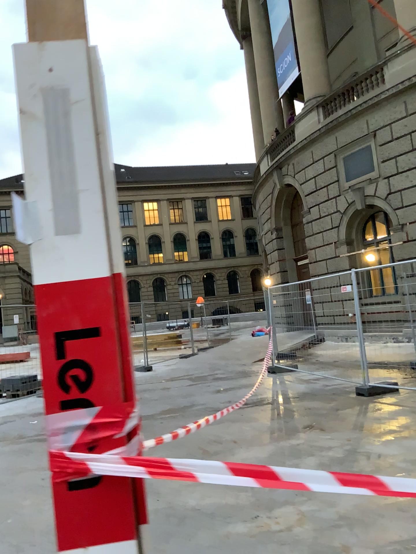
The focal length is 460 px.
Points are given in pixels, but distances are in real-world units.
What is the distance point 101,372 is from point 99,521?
0.91 ft

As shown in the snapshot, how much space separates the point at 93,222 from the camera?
90 centimetres

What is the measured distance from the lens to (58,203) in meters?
0.88

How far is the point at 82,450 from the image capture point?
2.89ft

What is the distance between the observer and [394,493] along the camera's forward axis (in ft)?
11.3

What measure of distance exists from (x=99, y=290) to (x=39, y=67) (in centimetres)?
47

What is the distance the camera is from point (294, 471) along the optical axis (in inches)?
159

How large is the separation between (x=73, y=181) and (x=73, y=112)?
15 cm

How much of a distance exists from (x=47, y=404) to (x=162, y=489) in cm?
341

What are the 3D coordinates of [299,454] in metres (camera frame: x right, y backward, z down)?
(0.89, -4.47, 1.78)

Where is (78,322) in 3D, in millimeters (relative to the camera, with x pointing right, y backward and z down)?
(-252, -899, 101)

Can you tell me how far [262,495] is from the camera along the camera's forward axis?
3.59 m

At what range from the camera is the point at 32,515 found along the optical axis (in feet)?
11.4

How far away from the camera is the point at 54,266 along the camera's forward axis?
0.90 metres

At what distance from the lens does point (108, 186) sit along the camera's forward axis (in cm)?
93

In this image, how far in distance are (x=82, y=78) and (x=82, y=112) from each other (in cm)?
7

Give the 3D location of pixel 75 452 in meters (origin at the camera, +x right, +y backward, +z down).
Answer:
(-0.25, -0.88, 0.35)
